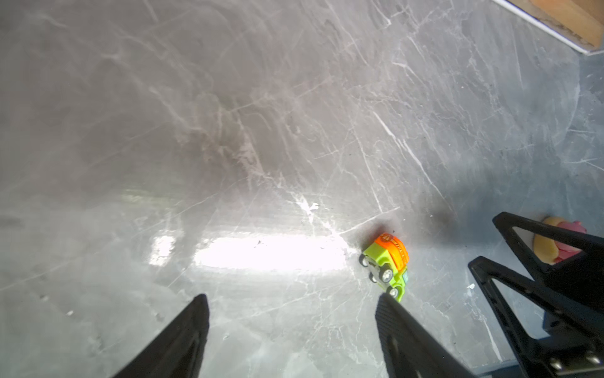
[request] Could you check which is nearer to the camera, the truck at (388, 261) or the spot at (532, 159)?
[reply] The truck at (388, 261).
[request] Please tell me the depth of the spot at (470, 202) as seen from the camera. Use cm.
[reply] 24.0 centimeters.
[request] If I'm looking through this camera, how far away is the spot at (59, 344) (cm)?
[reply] 14.2 centimeters.
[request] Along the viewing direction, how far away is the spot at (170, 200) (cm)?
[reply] 14.7 centimeters.
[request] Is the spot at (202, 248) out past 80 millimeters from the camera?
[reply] Yes.
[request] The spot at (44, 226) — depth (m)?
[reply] 0.129 meters.
